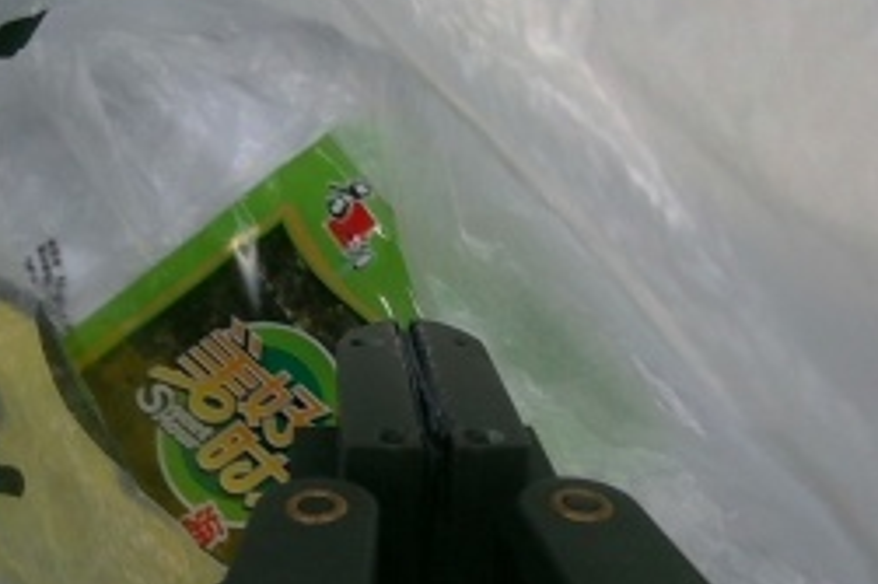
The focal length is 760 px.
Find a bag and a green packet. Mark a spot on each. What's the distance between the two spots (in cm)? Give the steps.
Bag: at (729, 162), depth: about 19.7 cm
Green packet: at (204, 354), depth: about 20.7 cm
Offset across the image: about 14.7 cm
Depth offset = 20.7 - 19.7 = 1.0 cm
Distance = sqrt(offset across the image^2 + depth offset^2) = sqrt(14.7^2 + 1.0^2) = 14.7 cm
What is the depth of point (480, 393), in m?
0.09
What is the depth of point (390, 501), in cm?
8.2
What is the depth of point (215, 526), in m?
0.20
